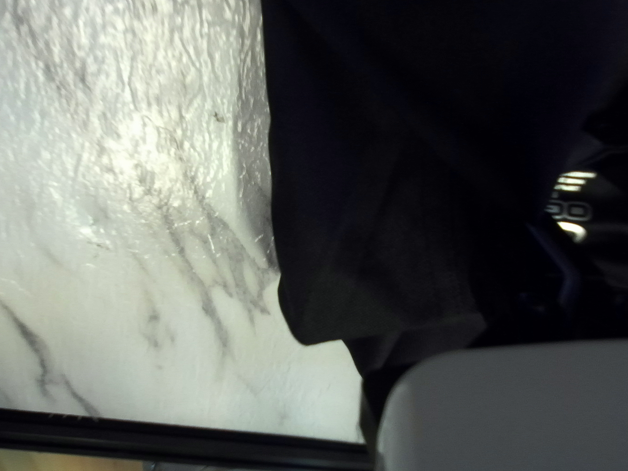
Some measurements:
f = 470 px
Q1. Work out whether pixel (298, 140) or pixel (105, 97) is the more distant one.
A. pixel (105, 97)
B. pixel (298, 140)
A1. A. pixel (105, 97)

